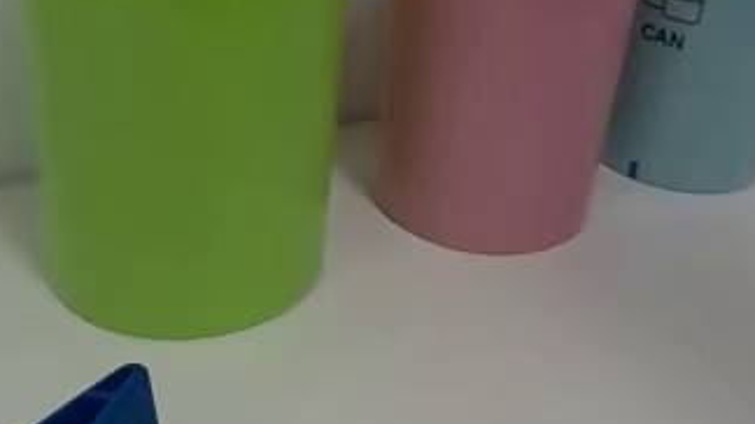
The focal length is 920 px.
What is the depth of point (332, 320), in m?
0.479
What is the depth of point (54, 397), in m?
0.400
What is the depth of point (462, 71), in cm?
49.9
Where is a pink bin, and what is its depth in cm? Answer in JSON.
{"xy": [511, 15], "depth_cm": 48.0}
